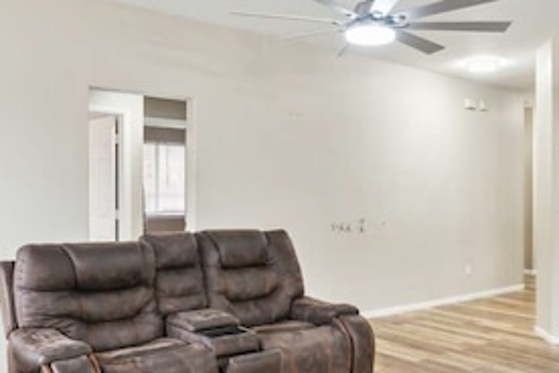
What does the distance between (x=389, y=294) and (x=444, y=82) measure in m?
2.50

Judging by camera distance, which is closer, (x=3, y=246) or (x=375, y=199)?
(x=3, y=246)

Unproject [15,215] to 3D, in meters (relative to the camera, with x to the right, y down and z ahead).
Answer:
(-1.75, 0.19, 3.98)

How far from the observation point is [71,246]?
131 inches

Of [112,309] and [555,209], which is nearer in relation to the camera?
[112,309]

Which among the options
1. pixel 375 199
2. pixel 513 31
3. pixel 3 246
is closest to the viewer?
pixel 3 246

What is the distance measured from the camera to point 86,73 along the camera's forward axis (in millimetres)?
4266

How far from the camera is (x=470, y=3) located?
2958mm

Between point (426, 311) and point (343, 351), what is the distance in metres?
3.21

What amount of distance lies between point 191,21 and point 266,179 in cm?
148

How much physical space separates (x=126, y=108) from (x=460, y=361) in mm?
3754

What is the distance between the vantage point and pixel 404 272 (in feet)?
21.3

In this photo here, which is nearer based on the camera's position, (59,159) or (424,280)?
(59,159)

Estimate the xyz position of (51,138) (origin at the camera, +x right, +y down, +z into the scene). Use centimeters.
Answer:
(-156, -33, 412)

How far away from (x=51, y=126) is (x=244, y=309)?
5.93 feet

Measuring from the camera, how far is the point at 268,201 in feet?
17.6

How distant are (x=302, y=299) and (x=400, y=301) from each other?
268 centimetres

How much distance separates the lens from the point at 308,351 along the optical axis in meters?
3.40

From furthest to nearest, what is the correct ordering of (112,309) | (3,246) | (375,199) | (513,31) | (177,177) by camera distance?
(177,177) → (375,199) → (513,31) → (3,246) → (112,309)

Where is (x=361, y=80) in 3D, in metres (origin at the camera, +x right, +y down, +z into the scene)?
(0.82, -1.07, 6.13)

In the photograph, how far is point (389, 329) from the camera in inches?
224

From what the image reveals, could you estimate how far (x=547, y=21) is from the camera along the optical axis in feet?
15.7

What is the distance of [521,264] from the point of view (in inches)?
317
